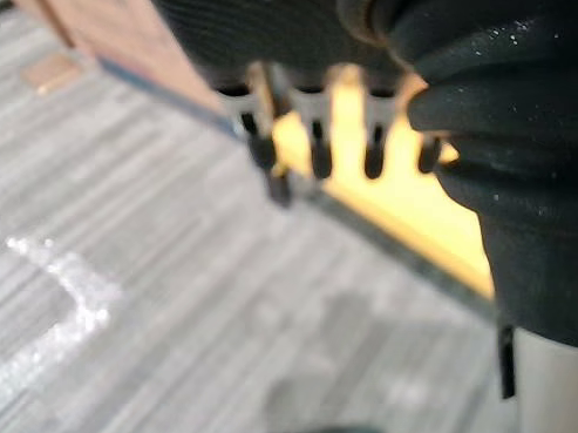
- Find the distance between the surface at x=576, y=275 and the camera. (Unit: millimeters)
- 53 millimeters
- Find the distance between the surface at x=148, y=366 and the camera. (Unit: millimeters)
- 512 millimeters
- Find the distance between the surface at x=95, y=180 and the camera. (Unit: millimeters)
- 719 millimeters
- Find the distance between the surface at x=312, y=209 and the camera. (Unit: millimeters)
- 638 millimeters
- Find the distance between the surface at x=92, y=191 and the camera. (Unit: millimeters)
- 704 millimeters
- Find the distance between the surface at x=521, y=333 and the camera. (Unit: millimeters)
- 67 millimeters
